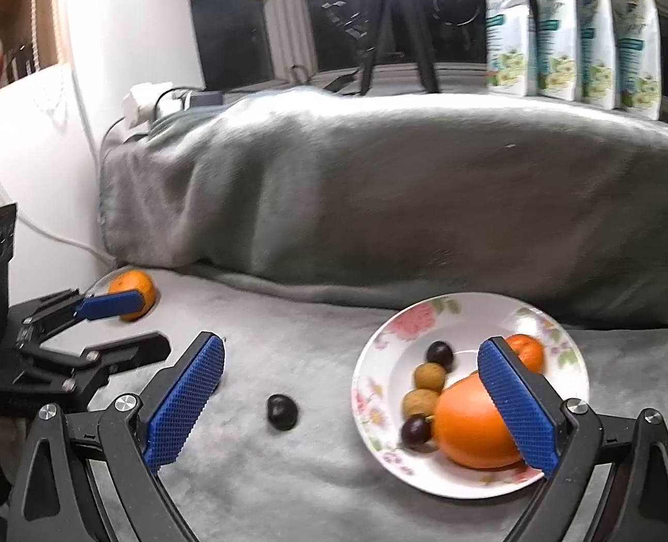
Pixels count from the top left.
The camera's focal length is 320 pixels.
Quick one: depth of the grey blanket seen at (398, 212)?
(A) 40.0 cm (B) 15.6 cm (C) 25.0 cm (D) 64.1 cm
C
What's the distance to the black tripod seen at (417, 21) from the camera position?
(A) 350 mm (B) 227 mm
B
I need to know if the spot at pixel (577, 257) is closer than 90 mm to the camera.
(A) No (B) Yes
A
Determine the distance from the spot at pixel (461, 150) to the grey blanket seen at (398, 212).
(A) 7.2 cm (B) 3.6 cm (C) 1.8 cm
A
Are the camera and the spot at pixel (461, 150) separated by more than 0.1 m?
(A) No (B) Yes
B
